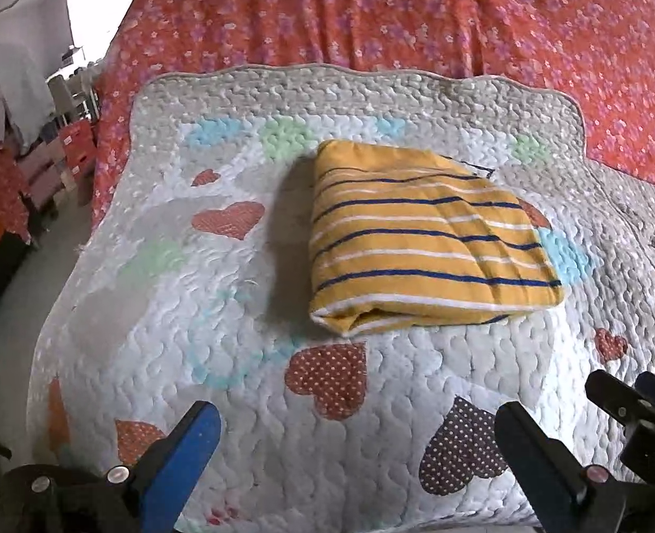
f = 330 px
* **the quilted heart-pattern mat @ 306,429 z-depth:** 8 inches
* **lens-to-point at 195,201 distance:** 17 inches
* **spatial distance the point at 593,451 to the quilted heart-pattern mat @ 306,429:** 10 inches
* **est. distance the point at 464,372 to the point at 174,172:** 20 inches
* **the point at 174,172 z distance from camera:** 19 inches
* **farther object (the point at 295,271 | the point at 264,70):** The point at 264,70
